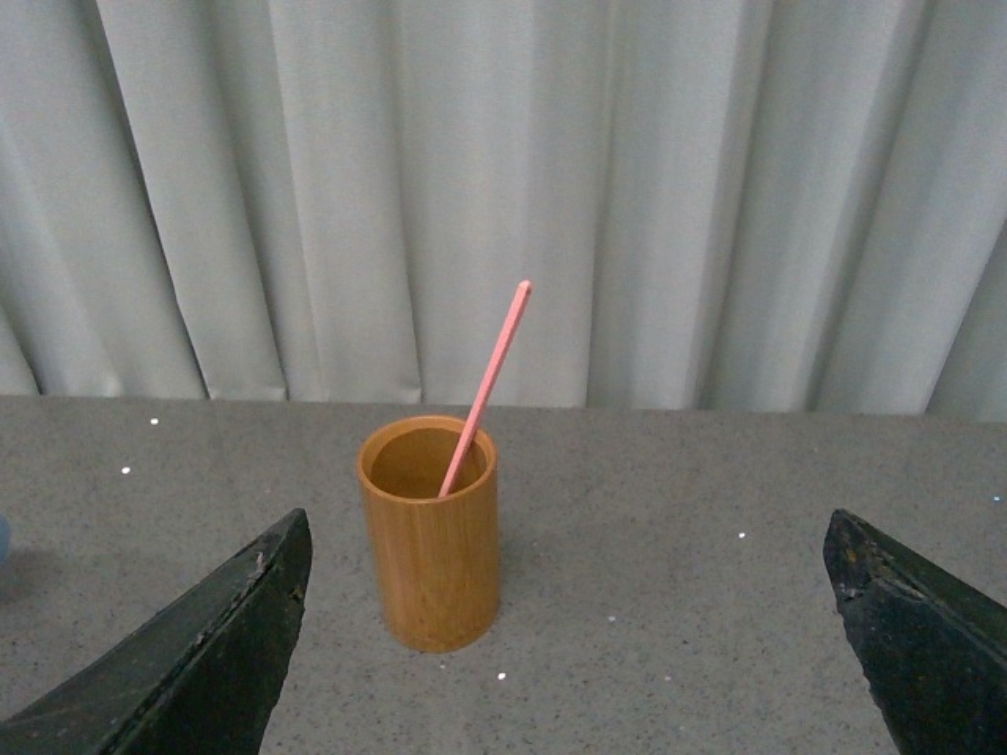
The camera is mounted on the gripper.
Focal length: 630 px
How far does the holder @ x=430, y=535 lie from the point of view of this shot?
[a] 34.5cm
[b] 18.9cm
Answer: a
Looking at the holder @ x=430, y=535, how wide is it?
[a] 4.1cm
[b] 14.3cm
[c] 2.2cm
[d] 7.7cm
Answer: d
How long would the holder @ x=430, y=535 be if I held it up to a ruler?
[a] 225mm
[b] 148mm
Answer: b
